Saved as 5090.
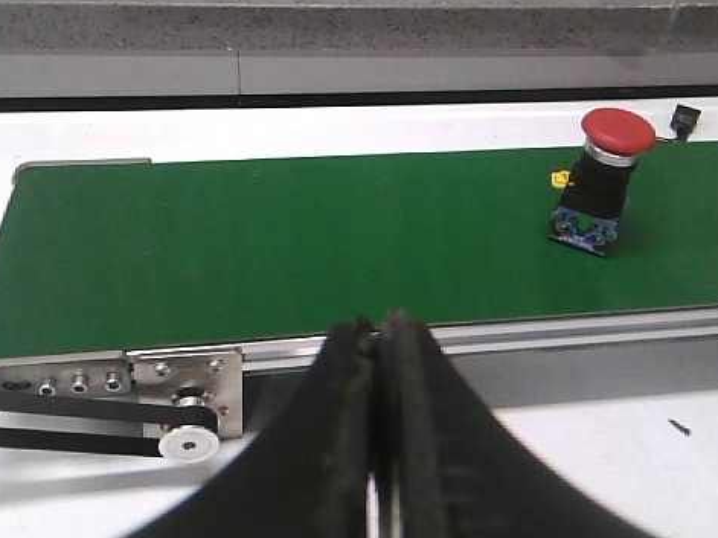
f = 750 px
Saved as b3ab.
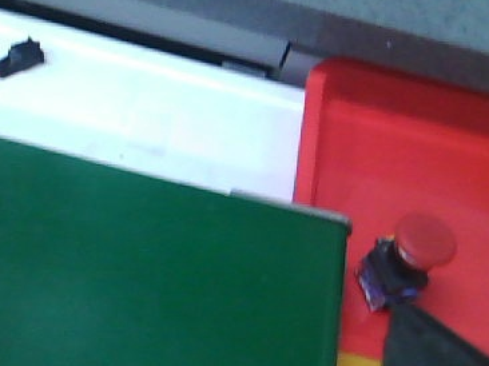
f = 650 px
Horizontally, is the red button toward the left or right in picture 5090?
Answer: right
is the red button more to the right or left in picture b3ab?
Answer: right
